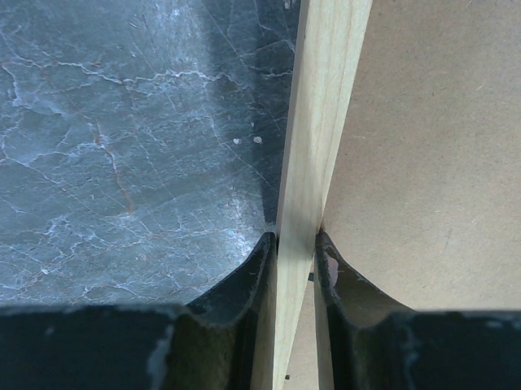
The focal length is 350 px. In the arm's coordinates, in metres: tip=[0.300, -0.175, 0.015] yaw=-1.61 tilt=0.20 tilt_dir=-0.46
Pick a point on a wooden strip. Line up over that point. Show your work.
Wooden strip: at (331, 18)
Going straight down, the gripper lands at: (295, 239)
Gap right in the picture ~ 0.011 m
Gap up in the picture ~ 0.085 m
Picture right, in the arm's axes = (cos(yaw), sin(yaw)) = (cos(-1.61), sin(-1.61)) = (-0.039, -0.999)
Picture up, in the arm's axes = (-sin(yaw), cos(yaw)) = (0.999, -0.039)
Move = gap right * picture right + gap up * picture up = 0.011 * (-0.039, -0.999) + 0.085 * (0.999, -0.039) = (0.084, -0.014) m
Target = tip + move = (0.300, -0.175) + (0.084, -0.014) = (0.384, -0.189) m
Length of the move = sqrt(0.084**2 + (-0.014)**2) = 0.085 m
Already lined up (within 0.02 m)? 0.085 >= 0.02, so no
